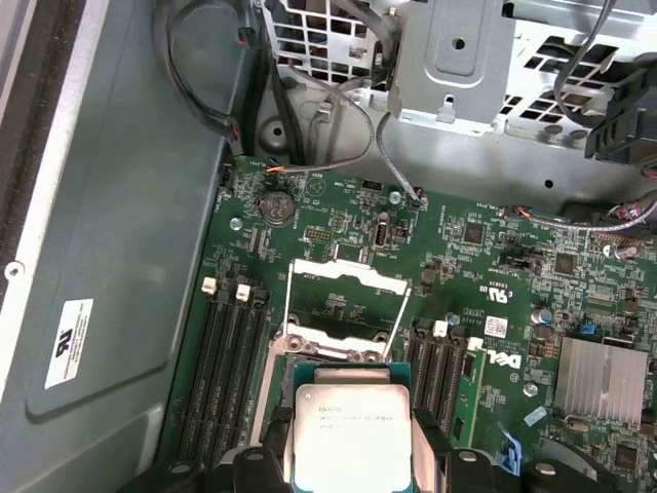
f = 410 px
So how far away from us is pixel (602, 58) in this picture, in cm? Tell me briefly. 19.5 centimeters.
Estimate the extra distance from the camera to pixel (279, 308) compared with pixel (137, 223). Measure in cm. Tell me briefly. Around 7.6 centimeters deeper.
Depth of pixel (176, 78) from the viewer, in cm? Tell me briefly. 16.9 centimeters, roughly.
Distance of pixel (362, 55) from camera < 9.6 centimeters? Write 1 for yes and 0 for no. 0
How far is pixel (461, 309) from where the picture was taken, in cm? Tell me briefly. Maybe 24.8 centimeters.
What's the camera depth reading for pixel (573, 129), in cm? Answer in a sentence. The depth is 26.7 centimeters.
